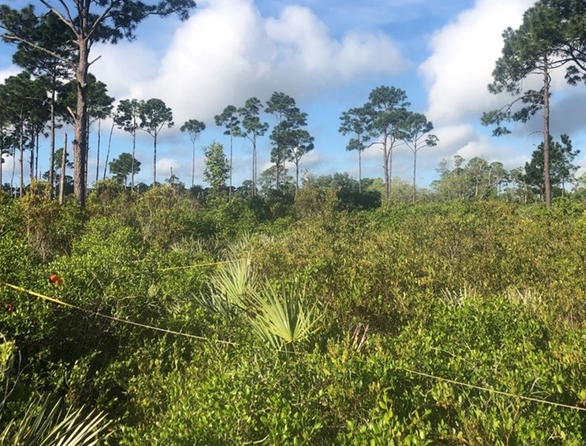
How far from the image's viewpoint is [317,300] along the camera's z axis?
17.4 ft

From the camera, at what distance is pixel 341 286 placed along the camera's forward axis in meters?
5.78

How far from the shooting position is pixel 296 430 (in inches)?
114

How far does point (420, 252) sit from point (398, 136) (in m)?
28.4

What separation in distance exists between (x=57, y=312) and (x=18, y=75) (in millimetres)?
18402

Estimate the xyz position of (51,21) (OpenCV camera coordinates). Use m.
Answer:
(-7.22, -6.14, 15.09)

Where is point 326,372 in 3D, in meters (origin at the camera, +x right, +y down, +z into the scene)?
(0.24, 1.02, 3.34)

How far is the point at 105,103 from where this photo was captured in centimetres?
2721

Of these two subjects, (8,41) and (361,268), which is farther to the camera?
(8,41)

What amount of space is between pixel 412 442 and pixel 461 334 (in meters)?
1.95

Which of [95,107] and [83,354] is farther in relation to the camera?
[95,107]

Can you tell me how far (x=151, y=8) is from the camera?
46.0 feet

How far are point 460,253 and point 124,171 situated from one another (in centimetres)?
3870

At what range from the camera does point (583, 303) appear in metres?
4.97

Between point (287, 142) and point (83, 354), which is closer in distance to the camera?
point (83, 354)

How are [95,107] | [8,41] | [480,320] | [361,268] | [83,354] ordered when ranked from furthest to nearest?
1. [95,107]
2. [8,41]
3. [361,268]
4. [83,354]
5. [480,320]

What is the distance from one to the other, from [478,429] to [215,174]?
32041 mm

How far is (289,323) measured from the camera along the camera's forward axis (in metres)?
4.54

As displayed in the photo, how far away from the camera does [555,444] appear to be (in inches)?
106

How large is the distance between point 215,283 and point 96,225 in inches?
213

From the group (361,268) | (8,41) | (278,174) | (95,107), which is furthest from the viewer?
(278,174)

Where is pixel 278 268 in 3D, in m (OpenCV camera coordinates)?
(-0.18, 0.65, 7.17)

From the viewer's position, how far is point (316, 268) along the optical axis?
6305 millimetres
